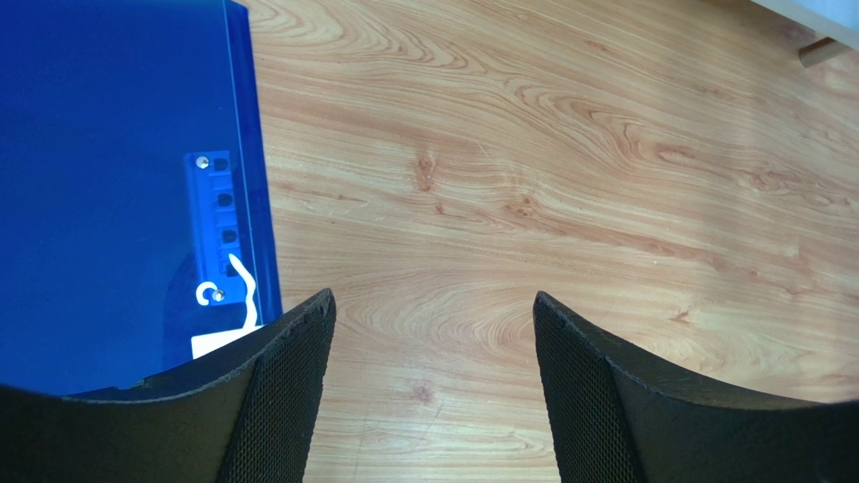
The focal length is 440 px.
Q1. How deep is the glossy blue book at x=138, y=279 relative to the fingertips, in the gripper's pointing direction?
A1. 7.1 centimeters

